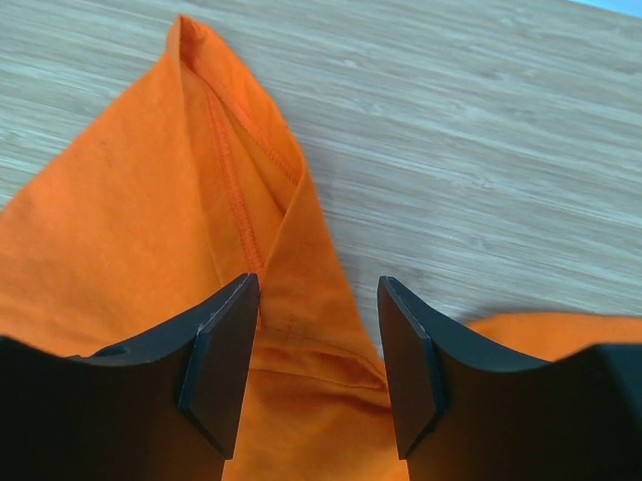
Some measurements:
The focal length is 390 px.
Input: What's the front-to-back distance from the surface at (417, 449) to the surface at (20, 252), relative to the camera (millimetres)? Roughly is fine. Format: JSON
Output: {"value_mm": 83}
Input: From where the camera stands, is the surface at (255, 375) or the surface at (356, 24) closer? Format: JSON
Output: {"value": "surface at (255, 375)"}
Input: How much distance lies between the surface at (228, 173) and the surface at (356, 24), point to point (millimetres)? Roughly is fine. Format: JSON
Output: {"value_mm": 100}
